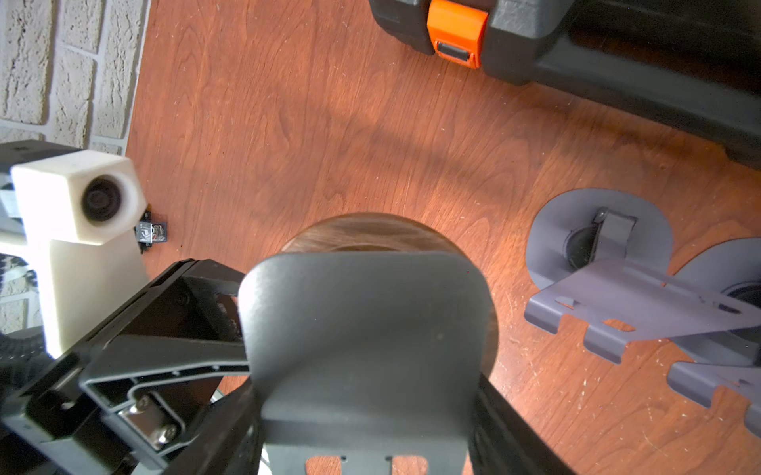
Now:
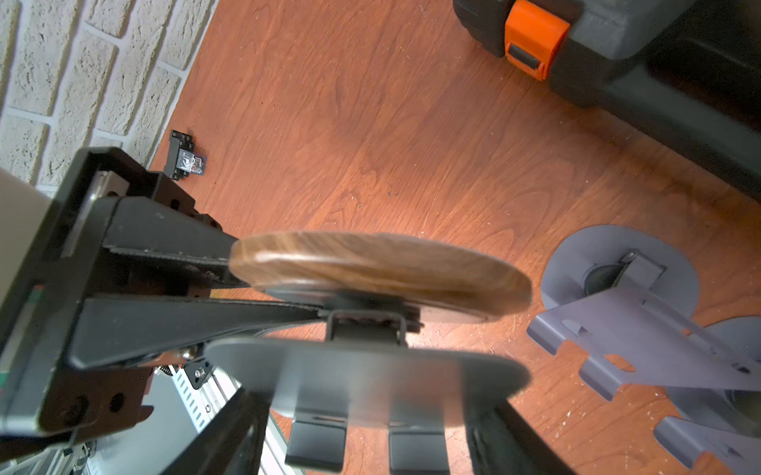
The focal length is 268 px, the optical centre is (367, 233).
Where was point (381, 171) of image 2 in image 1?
[345, 193]
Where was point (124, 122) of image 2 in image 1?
hidden
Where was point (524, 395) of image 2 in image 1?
[539, 376]
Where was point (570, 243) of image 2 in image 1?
[543, 217]
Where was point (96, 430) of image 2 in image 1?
moved
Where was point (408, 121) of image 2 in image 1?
[359, 137]
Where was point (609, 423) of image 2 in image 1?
[623, 380]
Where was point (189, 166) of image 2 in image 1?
[150, 237]
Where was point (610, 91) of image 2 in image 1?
[542, 66]
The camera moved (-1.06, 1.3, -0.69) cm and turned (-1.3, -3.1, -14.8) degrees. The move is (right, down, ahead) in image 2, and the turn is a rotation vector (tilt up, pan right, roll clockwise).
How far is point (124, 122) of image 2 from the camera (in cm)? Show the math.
Same point in image 1: hidden, so can't triangulate
Depth by eye ≈ 47.0 cm
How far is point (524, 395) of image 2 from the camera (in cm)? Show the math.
Same point in image 1: (539, 376)
Lens distortion: small, but non-square pixels can throw off triangulation
Depth by eye ≈ 21.7 cm
